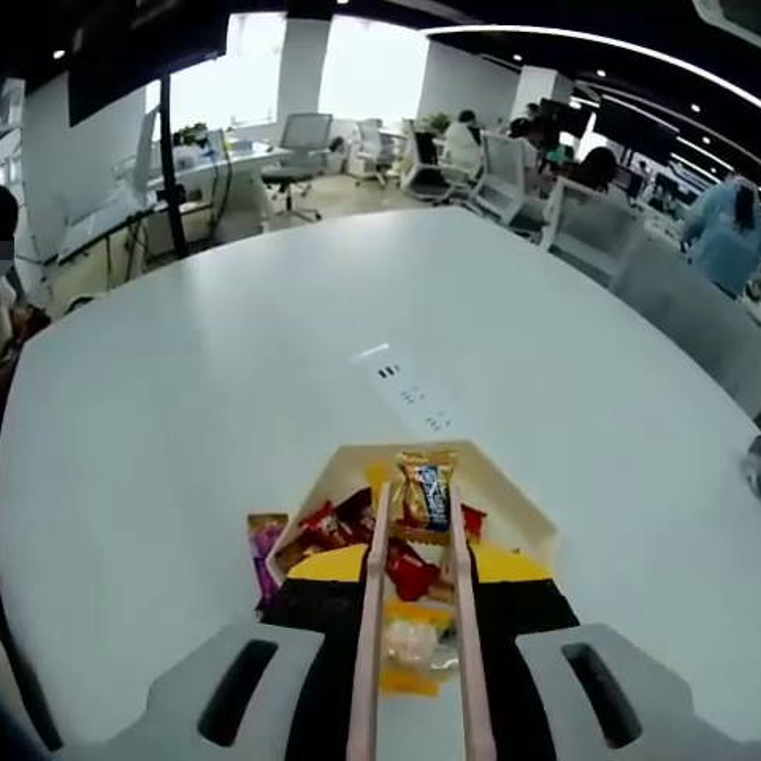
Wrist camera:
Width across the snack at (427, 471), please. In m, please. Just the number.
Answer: 0.019
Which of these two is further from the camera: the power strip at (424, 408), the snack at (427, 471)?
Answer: power strip
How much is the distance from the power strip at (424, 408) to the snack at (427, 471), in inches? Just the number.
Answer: 8.2
